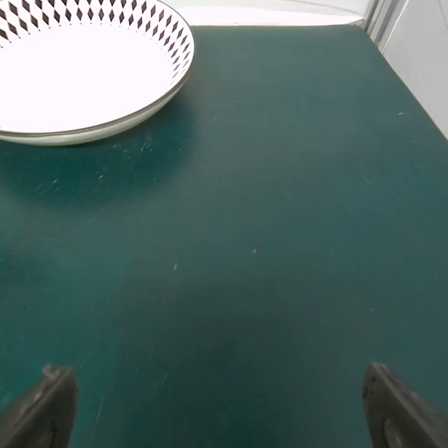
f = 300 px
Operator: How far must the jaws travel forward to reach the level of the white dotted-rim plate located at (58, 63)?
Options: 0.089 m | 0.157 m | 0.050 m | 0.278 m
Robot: 0.278 m
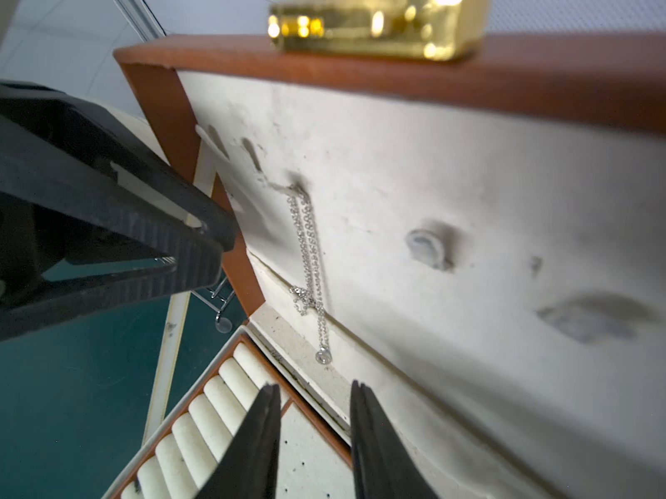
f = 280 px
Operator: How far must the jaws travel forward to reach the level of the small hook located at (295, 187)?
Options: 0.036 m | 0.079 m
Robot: 0.036 m
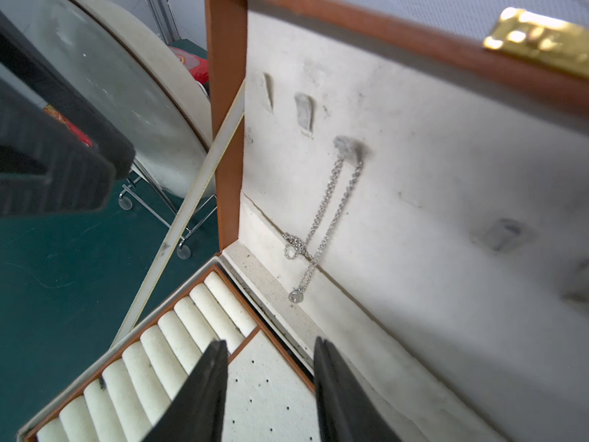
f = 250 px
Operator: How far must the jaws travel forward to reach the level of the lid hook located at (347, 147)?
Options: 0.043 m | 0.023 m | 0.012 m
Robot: 0.043 m
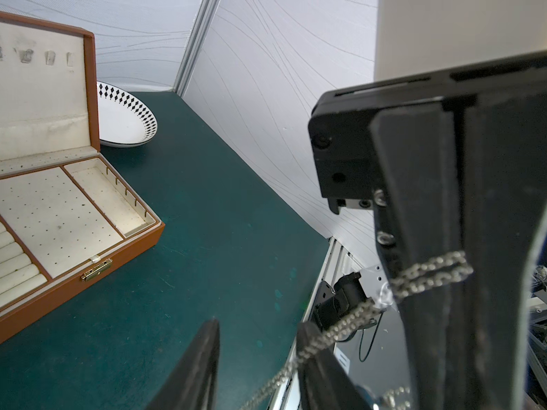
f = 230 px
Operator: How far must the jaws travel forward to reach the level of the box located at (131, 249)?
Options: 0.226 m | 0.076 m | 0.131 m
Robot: 0.226 m
